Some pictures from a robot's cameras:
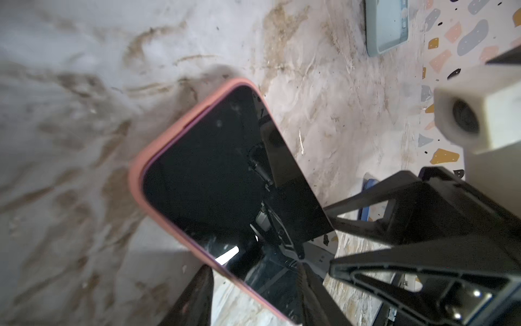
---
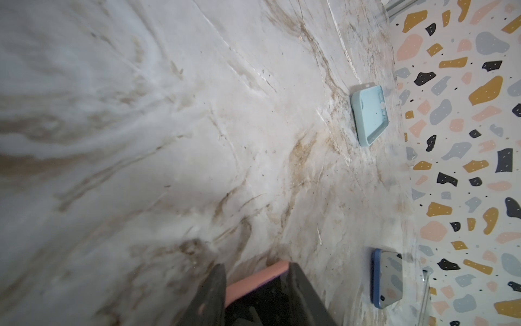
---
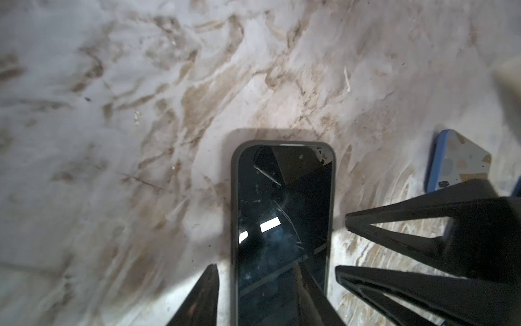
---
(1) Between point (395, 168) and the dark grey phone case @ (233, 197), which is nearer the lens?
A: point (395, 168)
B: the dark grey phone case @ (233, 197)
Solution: B: the dark grey phone case @ (233, 197)
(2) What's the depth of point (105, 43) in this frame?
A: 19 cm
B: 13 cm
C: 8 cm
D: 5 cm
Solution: C: 8 cm
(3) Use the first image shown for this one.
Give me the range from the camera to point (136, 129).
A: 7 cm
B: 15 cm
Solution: A: 7 cm
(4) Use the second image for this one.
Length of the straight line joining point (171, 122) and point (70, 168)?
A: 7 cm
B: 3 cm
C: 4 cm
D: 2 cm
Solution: C: 4 cm
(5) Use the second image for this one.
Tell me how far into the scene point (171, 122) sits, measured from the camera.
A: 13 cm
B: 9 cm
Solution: B: 9 cm
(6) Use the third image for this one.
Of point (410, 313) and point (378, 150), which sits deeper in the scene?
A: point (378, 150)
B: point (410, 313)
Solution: A: point (378, 150)
